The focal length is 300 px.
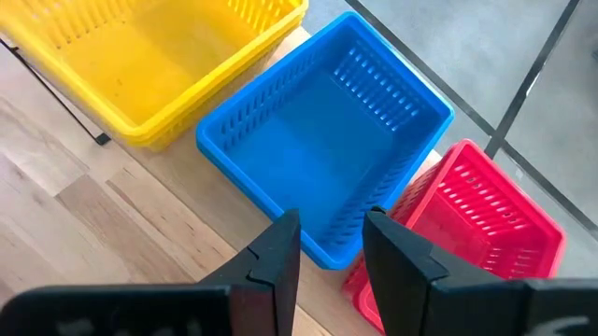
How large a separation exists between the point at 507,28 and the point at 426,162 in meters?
1.972

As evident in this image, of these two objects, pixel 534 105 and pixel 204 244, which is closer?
pixel 204 244

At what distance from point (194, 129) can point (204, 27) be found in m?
0.097

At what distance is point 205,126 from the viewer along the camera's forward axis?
0.167m

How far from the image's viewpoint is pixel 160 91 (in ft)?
0.778

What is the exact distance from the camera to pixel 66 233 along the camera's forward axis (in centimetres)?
31.4

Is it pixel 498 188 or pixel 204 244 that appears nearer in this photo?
pixel 498 188

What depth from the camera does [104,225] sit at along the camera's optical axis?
12.90 inches

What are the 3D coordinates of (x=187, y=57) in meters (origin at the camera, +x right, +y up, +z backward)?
(-0.097, 0.094, -0.252)

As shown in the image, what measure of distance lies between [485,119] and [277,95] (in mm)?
1538

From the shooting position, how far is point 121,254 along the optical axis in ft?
1.066

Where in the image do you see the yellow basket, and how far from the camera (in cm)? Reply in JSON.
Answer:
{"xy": [141, 57], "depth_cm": 24.1}

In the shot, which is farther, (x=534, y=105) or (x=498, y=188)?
(x=534, y=105)

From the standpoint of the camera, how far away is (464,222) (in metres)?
0.282

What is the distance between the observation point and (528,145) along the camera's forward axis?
149.0 centimetres

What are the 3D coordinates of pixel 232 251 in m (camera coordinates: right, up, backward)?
(-0.085, -0.099, -0.362)

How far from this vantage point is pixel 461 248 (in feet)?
0.899

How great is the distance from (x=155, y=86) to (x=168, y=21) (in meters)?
0.064

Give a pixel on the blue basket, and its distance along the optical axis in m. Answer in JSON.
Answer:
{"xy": [317, 149], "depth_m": 0.252}
